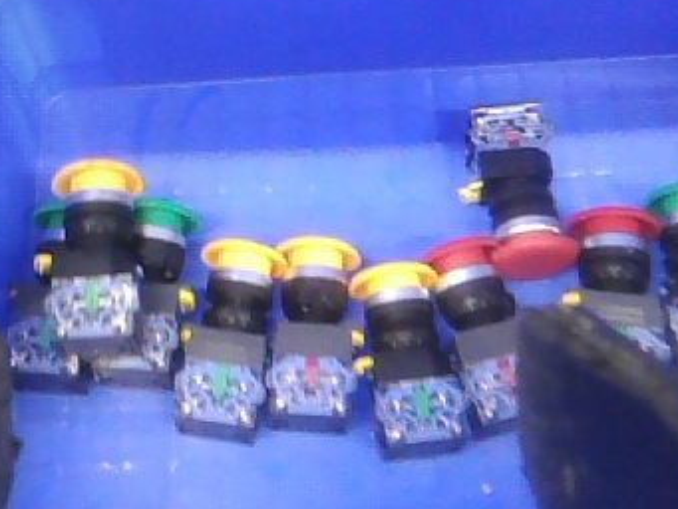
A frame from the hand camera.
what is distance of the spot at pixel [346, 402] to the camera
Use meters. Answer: Maybe 0.399 meters.
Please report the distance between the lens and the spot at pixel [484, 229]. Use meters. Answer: It's 0.457 meters away.
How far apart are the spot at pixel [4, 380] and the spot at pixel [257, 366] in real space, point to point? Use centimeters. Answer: About 28.8 centimeters, straight-line.
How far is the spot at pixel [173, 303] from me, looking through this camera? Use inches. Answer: 16.1 inches.
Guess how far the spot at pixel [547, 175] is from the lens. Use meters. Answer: That's 0.443 meters.
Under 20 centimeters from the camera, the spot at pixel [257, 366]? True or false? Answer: false
